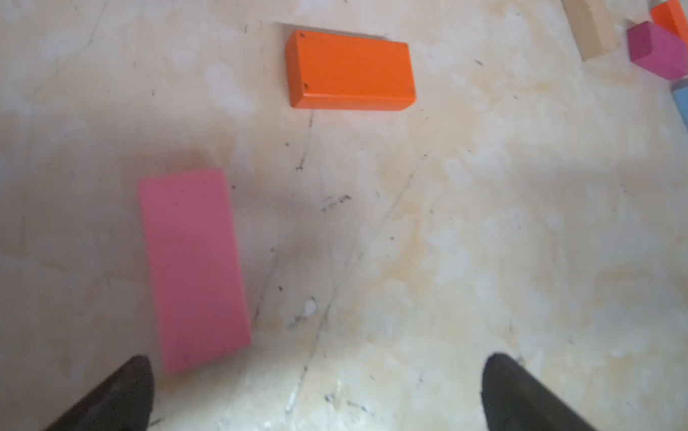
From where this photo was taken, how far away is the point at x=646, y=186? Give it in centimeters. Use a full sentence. From the lens, the point at x=646, y=186 is about 28.5 cm away.
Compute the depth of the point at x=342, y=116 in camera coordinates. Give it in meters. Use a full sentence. The distance between the lens and the point at x=342, y=116 is 0.162 m.
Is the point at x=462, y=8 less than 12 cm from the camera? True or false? False.
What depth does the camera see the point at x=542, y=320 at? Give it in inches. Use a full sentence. The depth of the point at x=542, y=320 is 8.5 in.
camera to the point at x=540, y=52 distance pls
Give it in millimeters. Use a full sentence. Relative to the camera, the point at x=540, y=52 sits at a depth of 240 mm.
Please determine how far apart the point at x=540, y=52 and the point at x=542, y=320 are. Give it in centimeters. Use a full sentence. The actual distance between the point at x=540, y=52 and the point at x=542, y=320 is close to 16.7 cm.
